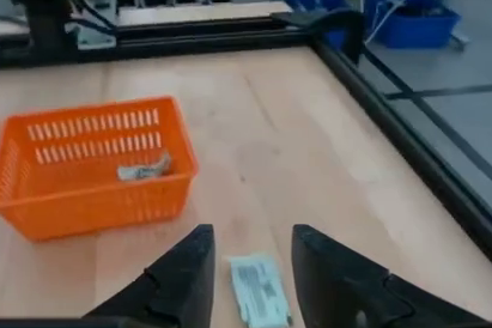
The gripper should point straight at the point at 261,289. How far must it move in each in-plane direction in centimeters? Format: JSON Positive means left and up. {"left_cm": -2.3, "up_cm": -12.0}
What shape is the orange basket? Roughly rectangular, open-topped
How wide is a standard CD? A standard CD is 12 cm in diameter.
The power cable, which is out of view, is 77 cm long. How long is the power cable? 77 cm
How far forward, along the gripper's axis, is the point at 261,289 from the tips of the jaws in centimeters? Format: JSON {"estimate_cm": 13.6}
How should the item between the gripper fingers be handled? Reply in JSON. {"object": "pale flat packet", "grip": "gentle pinch across its narrow sides", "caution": "avoid squeezing hard or tearing it"}
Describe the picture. A black two-fingered gripper is over a pale flat packet on a light wooden surface, with an orange basket holding a small greyish item to the left.
